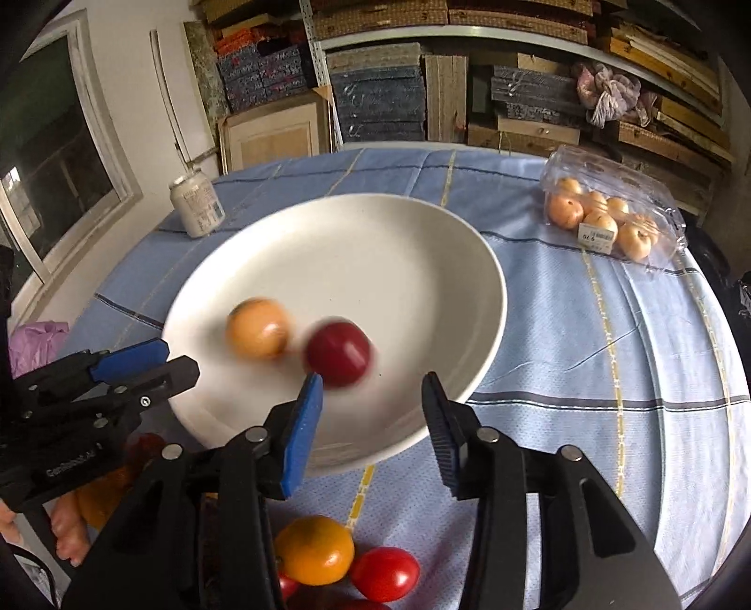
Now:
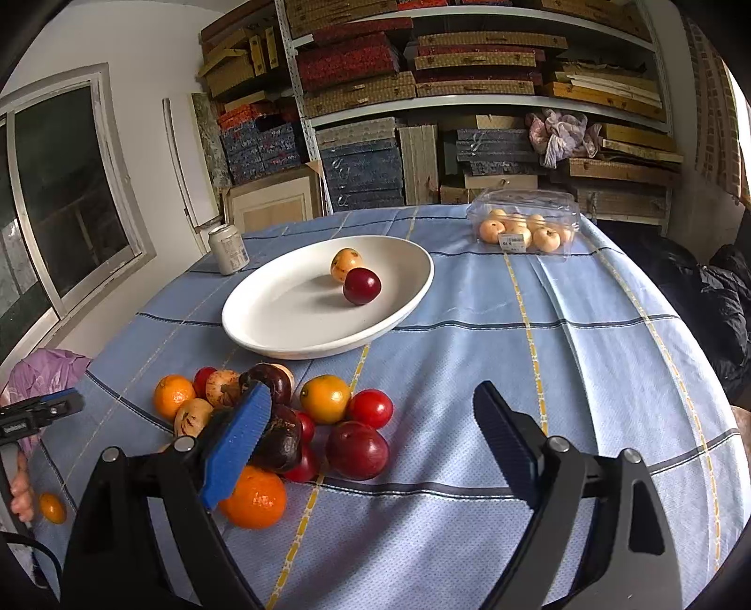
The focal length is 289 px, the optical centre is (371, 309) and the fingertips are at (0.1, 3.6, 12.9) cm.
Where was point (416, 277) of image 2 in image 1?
[474, 301]
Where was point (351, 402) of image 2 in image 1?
[355, 568]
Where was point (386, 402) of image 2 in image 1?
[409, 568]
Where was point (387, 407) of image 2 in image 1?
[412, 575]
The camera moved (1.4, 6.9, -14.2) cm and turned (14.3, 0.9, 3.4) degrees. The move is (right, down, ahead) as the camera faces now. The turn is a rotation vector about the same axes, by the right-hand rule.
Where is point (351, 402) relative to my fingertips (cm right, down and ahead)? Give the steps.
In image 1: (355, 568)
Lens distortion: too large to triangulate
Depth by eye ≈ 19.7 cm
Right of the camera ≈ -1.4 cm
Down from the camera ≈ 6.6 cm
From the fingertips = (right, down, depth) − fingertips = (-1.4, 6.6, 19.7) − (0.1, 3.6, 12.9) = (-1.5, 3.0, 6.8) cm
Is that point where the fingertips would close? no
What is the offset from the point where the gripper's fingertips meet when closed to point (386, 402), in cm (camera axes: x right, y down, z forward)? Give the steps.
In image 1: (409, 568)
Lens distortion: too large to triangulate
Depth by eye ≈ 19.6 cm
Right of the camera ≈ 1.1 cm
Down from the camera ≈ 6.6 cm
From the fingertips = (right, down, depth) − fingertips = (1.1, 6.6, 19.6) − (0.1, 3.6, 12.9) = (1.0, 3.0, 6.7) cm
Is that point where the fingertips would close? no
